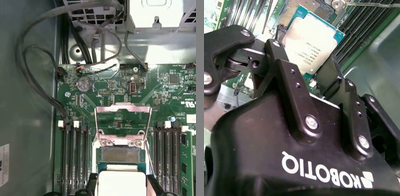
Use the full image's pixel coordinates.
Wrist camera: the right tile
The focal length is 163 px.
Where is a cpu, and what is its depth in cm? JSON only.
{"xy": [316, 36], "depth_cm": 12.6}
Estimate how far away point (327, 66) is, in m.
0.134
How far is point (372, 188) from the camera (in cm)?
6.1
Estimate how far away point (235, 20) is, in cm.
18.6
